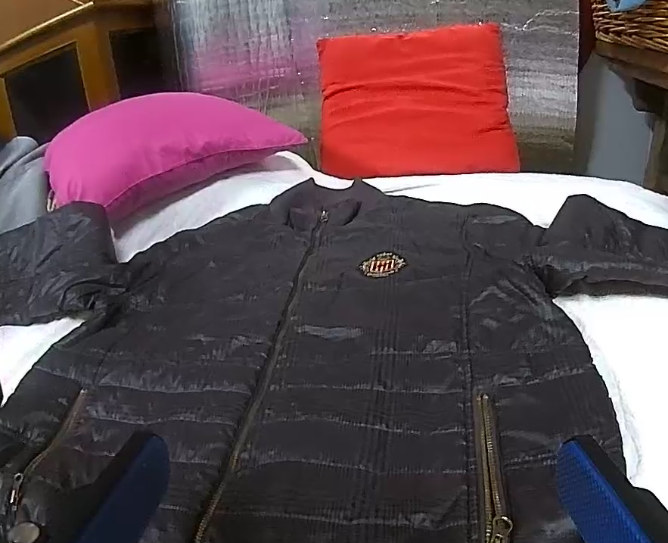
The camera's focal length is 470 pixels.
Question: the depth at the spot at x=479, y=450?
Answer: 27.5 cm.

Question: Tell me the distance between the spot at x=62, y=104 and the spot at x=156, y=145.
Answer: 51.8 cm.

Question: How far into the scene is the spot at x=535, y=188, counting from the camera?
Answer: 69.1 cm.

